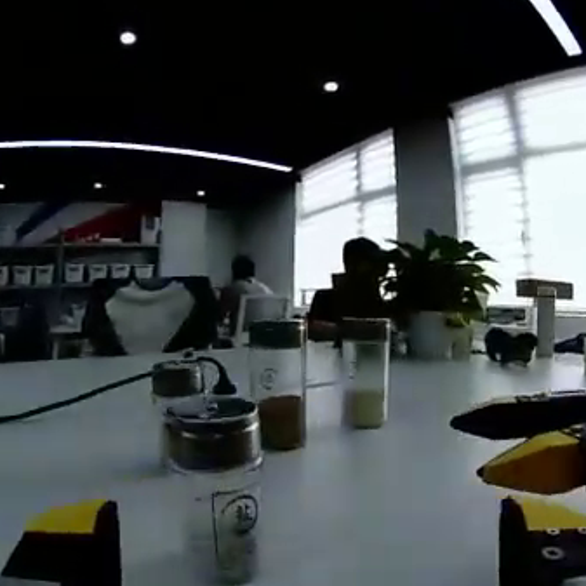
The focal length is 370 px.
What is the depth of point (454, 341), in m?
0.935
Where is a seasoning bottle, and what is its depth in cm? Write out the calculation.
Location: (275, 338)
Opposite edges: (251, 385), (305, 385)
Apparent size = 305 - 251 = 54 px
Real size ~ 5.0 cm
Depth = focal length * real size / apparent size = 370 * 5.0 / 54 = 34.3 cm
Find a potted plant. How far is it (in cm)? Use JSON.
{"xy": [433, 284], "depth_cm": 95.7}
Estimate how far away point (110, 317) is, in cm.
107.3
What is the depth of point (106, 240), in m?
4.156
